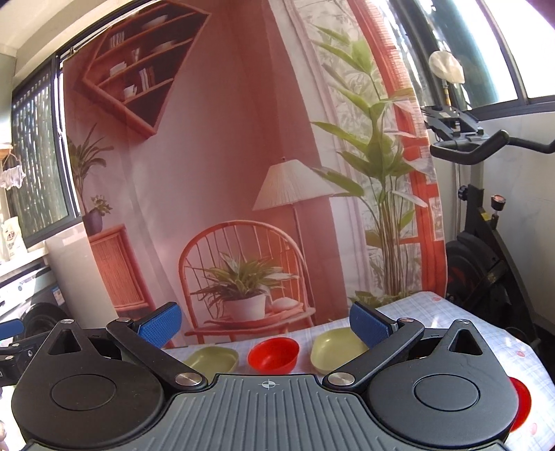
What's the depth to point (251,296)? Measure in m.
0.818 m
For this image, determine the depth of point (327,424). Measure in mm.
42 mm
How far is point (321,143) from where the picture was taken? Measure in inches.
27.4 in
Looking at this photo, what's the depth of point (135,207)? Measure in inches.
29.8 in
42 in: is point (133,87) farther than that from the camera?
no
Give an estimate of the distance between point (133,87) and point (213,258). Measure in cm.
63.6 cm
